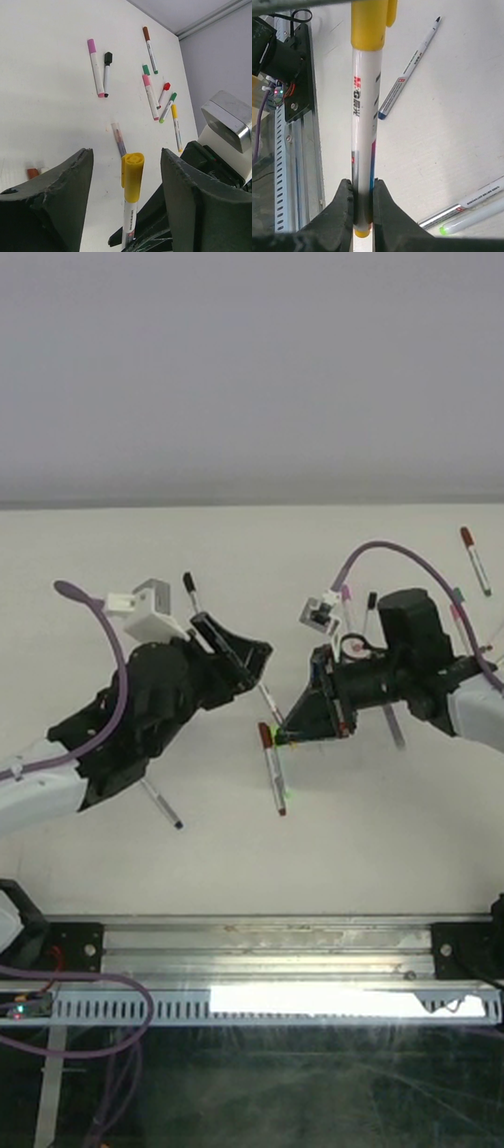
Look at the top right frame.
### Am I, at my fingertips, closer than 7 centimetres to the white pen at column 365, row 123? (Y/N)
Y

